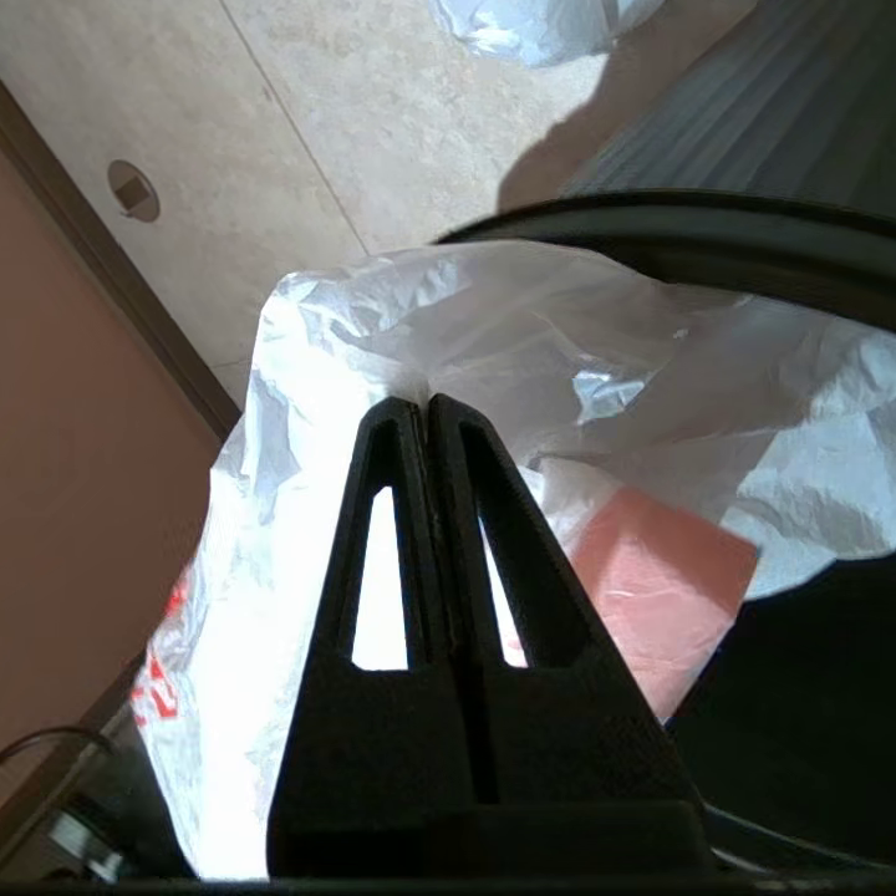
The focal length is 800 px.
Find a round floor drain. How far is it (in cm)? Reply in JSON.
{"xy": [128, 182], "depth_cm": 70.3}
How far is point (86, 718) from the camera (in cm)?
79.5
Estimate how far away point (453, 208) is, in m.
0.515
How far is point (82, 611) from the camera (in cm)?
79.3
